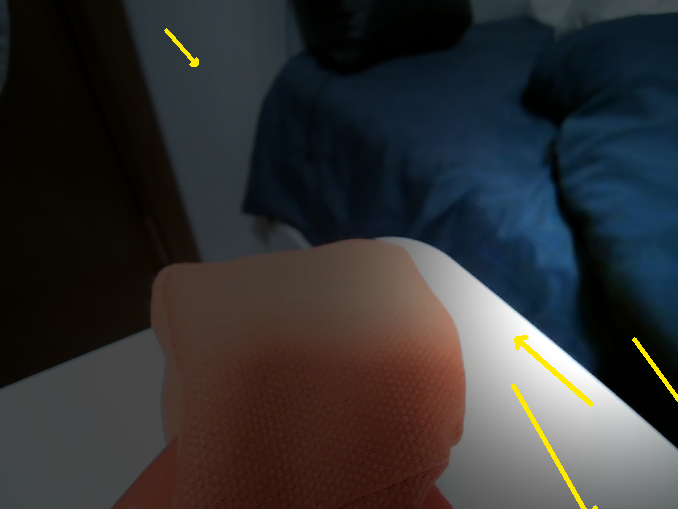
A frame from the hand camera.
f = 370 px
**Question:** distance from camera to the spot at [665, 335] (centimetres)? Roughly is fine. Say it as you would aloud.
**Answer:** Twenty-two centimetres

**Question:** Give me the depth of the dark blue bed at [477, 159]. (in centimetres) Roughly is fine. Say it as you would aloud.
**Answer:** Thirty-eight centimetres

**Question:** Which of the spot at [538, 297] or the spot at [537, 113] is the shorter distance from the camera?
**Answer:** The spot at [538, 297]

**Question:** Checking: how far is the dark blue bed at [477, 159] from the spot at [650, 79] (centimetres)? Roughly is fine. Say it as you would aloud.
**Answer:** Fifteen centimetres

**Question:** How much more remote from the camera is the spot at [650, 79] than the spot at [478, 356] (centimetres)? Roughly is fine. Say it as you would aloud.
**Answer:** Fifteen centimetres

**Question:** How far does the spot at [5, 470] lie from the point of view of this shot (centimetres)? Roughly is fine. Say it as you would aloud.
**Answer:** Eleven centimetres

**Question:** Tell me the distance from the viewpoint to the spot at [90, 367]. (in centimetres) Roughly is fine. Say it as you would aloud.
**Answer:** Fourteen centimetres

